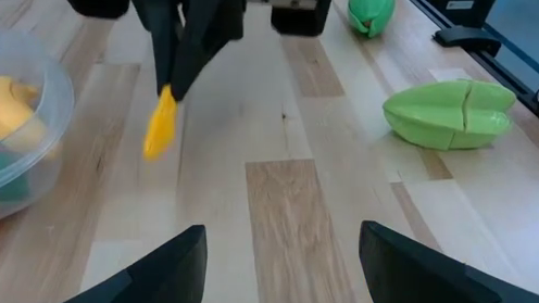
Looking down the gripper's axis, how far ahead of the tips is the yellow banana at (1, 106)? A rough figure will do. Reply in plain English. -> Estimated 13 cm.
Left or right of the gripper: the yellow banana at (1, 106)? Reply in plain English. -> Left for the yellow banana at (1, 106).
To have my jaws aim straight at the yellow banana at (1, 106), which way in my camera view: up or down? Reply in plain English. -> Up, as the camera sees it.
